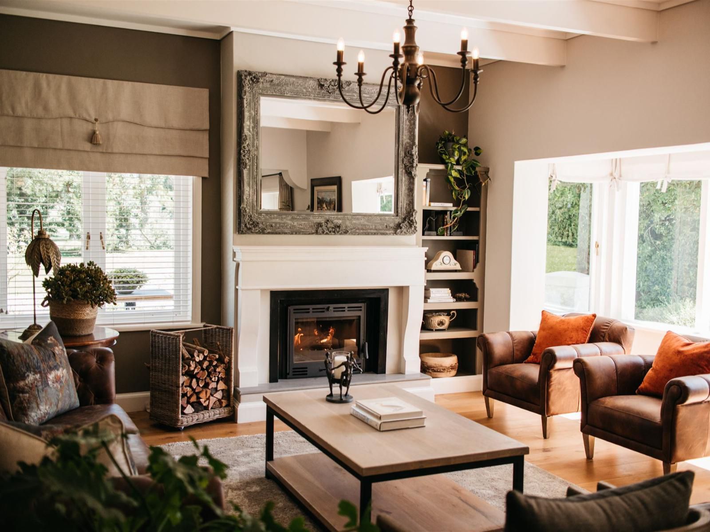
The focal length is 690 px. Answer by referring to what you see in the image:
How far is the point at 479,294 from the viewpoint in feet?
20.1

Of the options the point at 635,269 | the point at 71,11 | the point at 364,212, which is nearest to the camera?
the point at 71,11

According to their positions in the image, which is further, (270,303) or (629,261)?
(629,261)

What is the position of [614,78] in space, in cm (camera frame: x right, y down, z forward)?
(184, -133, 488)

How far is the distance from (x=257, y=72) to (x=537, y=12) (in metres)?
1.98

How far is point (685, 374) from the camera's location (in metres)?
3.94

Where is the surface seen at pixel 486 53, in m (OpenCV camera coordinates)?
(1.00, -1.61, 5.22)

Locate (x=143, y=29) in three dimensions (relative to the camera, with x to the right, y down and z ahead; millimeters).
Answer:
(-1529, -1712, 4996)

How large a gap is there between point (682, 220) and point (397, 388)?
343cm

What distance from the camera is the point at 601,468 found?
164 inches

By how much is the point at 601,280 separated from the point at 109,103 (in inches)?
184

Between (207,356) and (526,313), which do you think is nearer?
(207,356)

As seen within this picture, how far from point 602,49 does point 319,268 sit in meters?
2.61

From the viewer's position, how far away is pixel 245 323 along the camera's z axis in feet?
16.5

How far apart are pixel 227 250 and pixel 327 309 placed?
0.89 m

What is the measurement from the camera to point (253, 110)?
16.5 ft

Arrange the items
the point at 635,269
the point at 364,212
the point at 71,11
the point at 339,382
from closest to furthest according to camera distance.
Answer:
the point at 339,382 < the point at 71,11 < the point at 364,212 < the point at 635,269

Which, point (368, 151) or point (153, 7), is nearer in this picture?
point (153, 7)

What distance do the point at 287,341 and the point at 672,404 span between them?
275cm

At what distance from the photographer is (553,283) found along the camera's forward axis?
22.6 feet

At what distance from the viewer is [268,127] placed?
511 cm

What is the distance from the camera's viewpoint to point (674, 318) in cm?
606

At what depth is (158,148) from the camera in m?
5.09
